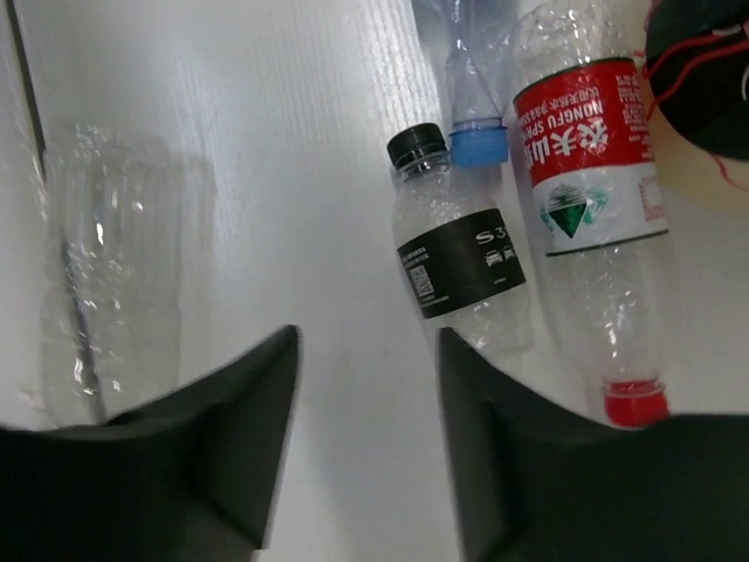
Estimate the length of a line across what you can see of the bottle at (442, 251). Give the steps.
Physical size ≈ 5.8 cm
Opposite edges: (402, 267), (506, 227)
Size in the image = √((506 − 402)² + (267 − 227)²) = 111 px
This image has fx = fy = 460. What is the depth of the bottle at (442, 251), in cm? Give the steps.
Depth = focal length × physical size / size in the image = 460 × 5.8 / 111 = 24.0 cm
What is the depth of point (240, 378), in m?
0.10
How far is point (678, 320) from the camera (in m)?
0.26
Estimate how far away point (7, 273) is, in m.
0.31
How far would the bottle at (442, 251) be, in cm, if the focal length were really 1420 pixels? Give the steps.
Depth = focal length × physical size / size in the image = 1420 × 5.8 / 111 = 74.2 cm
